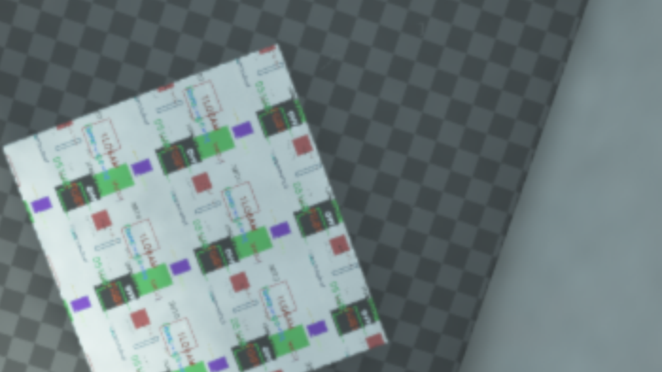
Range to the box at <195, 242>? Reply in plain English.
Relative to the camera, the box at <195, 242> sits at a depth of 35.8 cm.
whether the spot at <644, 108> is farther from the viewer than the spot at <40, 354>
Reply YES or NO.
NO
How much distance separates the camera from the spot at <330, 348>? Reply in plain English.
The camera is separated from the spot at <330, 348> by 36.7 cm.
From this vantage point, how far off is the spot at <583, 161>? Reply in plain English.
As far as I can tell, the spot at <583, 161> is 36.5 cm from the camera.
